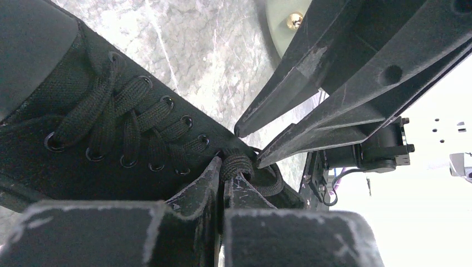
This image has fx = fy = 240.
[request] Please report the left/right offset of the shoe from the gripper. Tell me briefly.
[reply] About 55 millimetres left.
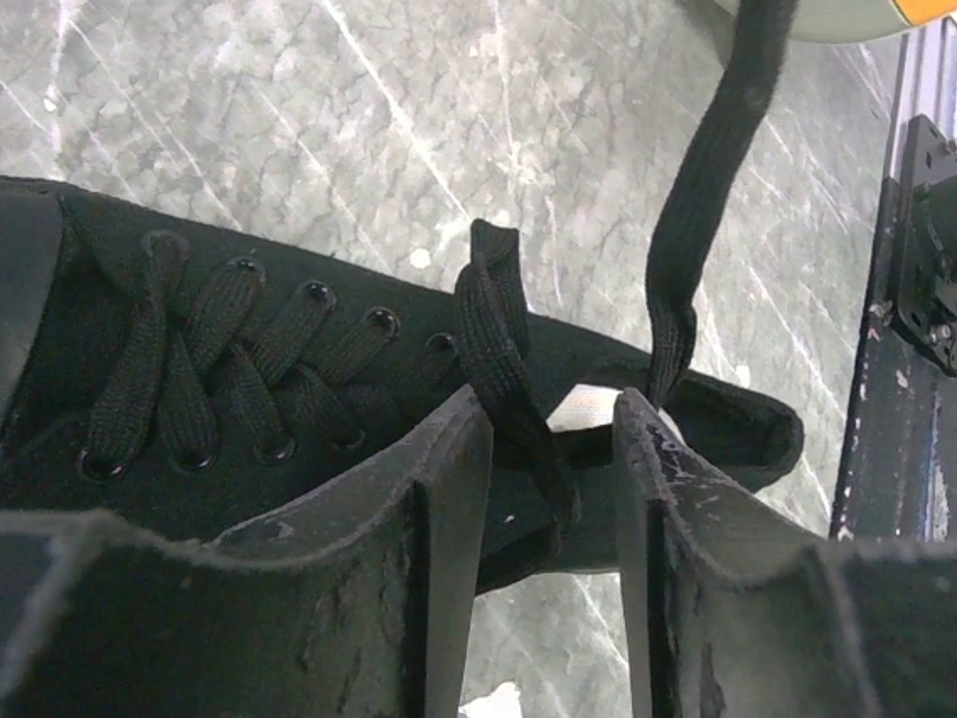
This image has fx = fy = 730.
[request] Please report the left/right offset of the black shoe at (139, 363) from the gripper. Tell me briefly.
[reply] About 84 millimetres left.
